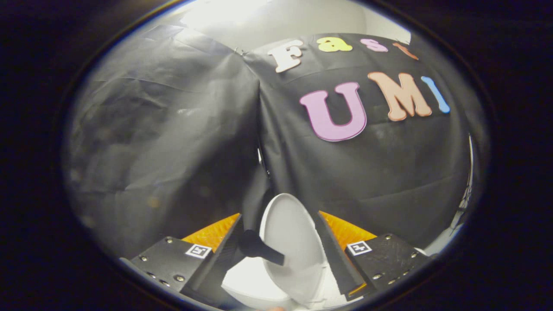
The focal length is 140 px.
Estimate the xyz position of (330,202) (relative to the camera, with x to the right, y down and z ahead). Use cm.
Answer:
(23.9, 22.7, 62.3)

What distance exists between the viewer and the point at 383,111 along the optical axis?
502 mm

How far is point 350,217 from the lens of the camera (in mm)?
572

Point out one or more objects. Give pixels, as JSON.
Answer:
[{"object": "short dark handle", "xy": [261, 250]}, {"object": "pale ceiling", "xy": [268, 21]}, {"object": "toilet lid", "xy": [293, 242]}]

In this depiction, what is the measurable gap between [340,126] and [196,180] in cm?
64.0

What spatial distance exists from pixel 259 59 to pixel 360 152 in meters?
1.020

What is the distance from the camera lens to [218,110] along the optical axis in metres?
0.408

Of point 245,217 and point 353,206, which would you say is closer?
point 245,217

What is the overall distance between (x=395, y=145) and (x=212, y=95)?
81.4 centimetres

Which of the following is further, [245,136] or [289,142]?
[289,142]

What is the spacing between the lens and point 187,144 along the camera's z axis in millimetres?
285

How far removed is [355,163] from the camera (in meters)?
0.591

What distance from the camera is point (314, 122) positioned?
26.85 inches

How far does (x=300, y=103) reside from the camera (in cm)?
70.8

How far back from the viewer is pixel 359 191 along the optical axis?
57.0 cm

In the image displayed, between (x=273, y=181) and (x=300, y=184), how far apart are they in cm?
15.7

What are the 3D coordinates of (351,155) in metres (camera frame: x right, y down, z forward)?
(0.331, -0.031, 0.602)
